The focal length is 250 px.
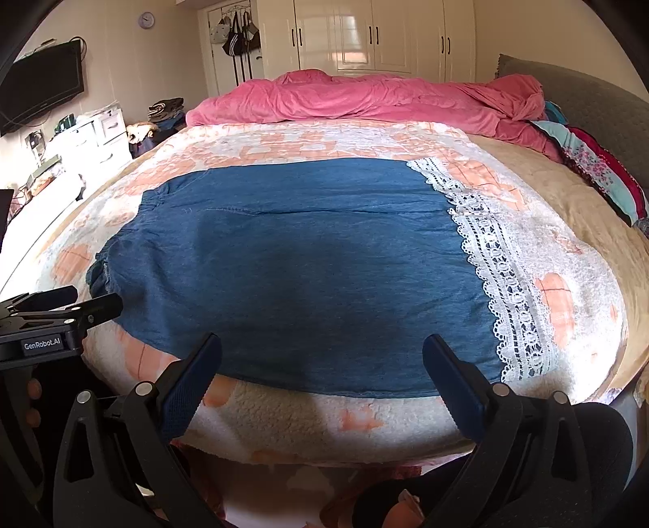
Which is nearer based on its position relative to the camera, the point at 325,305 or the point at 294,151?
the point at 325,305

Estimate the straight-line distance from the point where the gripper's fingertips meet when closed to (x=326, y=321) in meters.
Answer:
0.049

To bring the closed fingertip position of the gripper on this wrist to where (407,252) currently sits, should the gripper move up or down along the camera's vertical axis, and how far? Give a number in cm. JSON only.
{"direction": "up", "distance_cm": 5.0}

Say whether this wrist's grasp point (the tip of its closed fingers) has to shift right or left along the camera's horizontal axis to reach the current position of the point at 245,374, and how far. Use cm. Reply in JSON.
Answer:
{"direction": "left", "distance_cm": 5.6}

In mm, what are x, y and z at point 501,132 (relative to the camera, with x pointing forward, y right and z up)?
(668, 692, 525)

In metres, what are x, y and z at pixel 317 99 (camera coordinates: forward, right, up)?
(0.732, -0.020, 0.594)

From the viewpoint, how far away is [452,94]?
737 millimetres

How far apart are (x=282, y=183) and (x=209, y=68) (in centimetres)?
357.1

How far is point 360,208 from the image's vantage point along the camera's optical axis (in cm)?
27.3

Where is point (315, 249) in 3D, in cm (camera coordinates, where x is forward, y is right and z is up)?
(23.0, -0.7, 1.7)

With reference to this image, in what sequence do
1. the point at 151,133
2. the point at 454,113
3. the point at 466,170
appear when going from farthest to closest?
the point at 151,133, the point at 454,113, the point at 466,170

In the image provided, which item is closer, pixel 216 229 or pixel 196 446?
pixel 196 446

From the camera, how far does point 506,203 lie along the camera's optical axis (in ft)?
0.996

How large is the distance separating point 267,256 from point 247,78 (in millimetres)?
3503

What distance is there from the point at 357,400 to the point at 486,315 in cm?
11.7

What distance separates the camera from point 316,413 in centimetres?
14.7

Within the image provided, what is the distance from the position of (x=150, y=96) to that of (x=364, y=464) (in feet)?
9.308

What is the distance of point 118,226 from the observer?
1.050 ft

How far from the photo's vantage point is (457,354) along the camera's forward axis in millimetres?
147

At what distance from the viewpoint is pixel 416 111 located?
681mm

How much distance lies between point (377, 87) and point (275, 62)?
2.099 m

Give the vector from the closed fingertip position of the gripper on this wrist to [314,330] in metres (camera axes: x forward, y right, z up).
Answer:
(0.045, -0.007, -0.009)

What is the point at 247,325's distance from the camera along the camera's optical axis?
178mm

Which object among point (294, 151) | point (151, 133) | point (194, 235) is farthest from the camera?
point (151, 133)

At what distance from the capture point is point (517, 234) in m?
0.238

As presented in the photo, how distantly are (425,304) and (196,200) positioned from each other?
1.040 ft

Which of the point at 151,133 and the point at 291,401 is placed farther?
the point at 151,133
